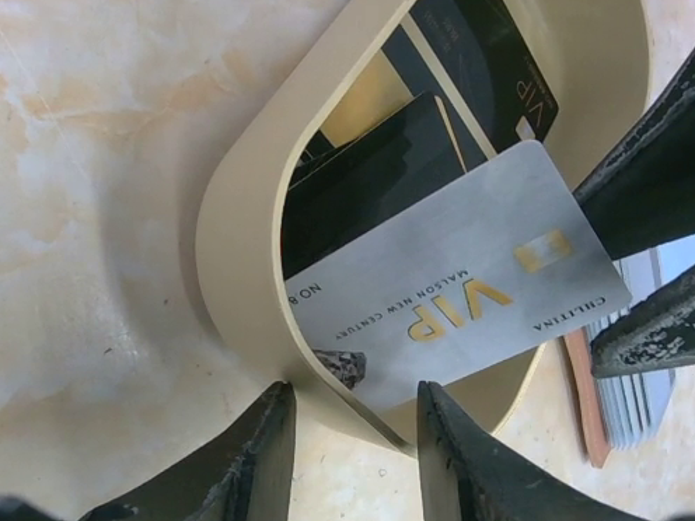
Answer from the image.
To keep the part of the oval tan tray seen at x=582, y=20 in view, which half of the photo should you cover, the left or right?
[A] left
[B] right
A
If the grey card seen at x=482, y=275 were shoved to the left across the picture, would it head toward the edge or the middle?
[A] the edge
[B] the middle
B
